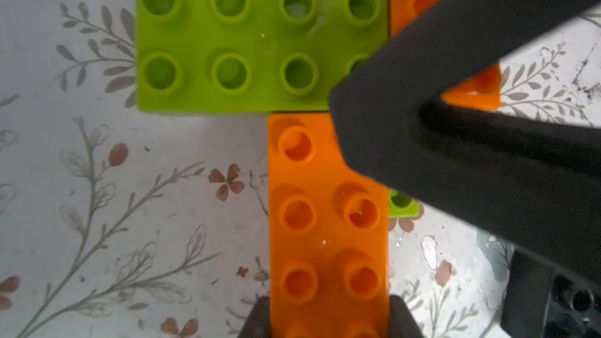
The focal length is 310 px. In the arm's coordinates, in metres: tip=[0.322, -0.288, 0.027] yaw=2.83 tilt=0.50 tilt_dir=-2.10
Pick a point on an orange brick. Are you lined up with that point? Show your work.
Orange brick: pixel (327, 237)
Spot straight below the gripper: (334, 311)
Offset right in the picture: about -0.004 m
Offset up in the picture: about 0.026 m
Picture right, in the arm's axes = (cos(yaw), sin(yaw)) = (cos(2.83), sin(2.83)) = (-0.952, 0.307)
Picture up, in the arm's axes = (-sin(yaw), cos(yaw)) = (-0.307, -0.952)
Move = offset right * picture right + offset up * picture up = -0.004 * (-0.952, 0.307) + 0.026 * (-0.307, -0.952) = (-0.004, -0.026) m
New position = tip + move = (0.322, -0.288) + (-0.004, -0.026) = (0.318, -0.314) m
Distance to move = sqrt((-0.004)^2 + (-0.026)^2) = 0.026 m
Lined up (within 0.02 m)? 0.026 >= 0.02, so no
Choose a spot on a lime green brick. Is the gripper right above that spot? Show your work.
Lime green brick: pixel (258, 45)
Spot straight below the gripper: (334, 311)
Offset right in the picture: about -0.021 m
Offset up in the picture: about 0.071 m
Picture right, in the arm's axes = (cos(yaw), sin(yaw)) = (cos(2.83), sin(2.83)) = (-0.952, 0.307)
Picture up, in the arm's axes = (-sin(yaw), cos(yaw)) = (-0.307, -0.952)
Move = offset right * picture right + offset up * picture up = -0.021 * (-0.952, 0.307) + 0.071 * (-0.307, -0.952) = (-0.002, -0.074) m
New position = tip + move = (0.322, -0.288) + (-0.002, -0.074) = (0.320, -0.362) m
Distance to move = sqrt((-0.002)^2 + (-0.074)^2) = 0.074 m
Lined up (within 0.02 m)? 0.074 >= 0.02, so no
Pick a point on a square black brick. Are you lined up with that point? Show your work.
Square black brick: pixel (567, 323)
Spot straight below the gripper: (334, 311)
Offset right in the picture: about 0.082 m
Offset up in the picture: about -0.010 m
Picture right, in the arm's axes = (cos(yaw), sin(yaw)) = (cos(2.83), sin(2.83)) = (-0.952, 0.307)
Picture up, in the arm's axes = (-sin(yaw), cos(yaw)) = (-0.307, -0.952)
Move = offset right * picture right + offset up * picture up = 0.082 * (-0.952, 0.307) + (-0.010) * (-0.307, -0.952) = (-0.075, 0.035) m
New position = tip + move = (0.322, -0.288) + (-0.075, 0.035) = (0.247, -0.253) m
Distance to move = sqrt((-0.075)^2 + 0.035^2) = 0.083 m
Lined up (within 0.02 m)? 0.083 >= 0.02, so no
